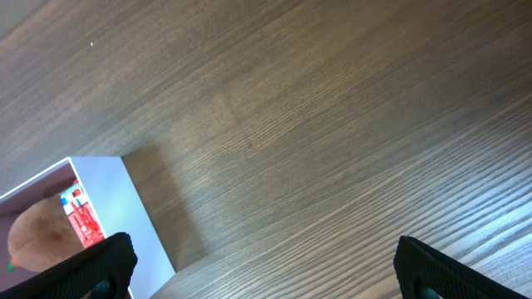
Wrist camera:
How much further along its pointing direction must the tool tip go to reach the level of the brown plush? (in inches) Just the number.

7

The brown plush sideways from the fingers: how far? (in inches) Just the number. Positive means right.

-11

